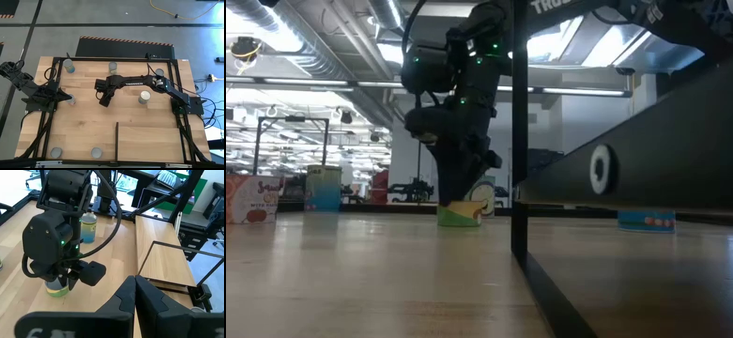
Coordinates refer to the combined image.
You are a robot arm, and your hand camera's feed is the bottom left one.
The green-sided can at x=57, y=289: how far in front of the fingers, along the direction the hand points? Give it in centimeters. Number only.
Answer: 24.3
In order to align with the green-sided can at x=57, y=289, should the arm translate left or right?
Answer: left
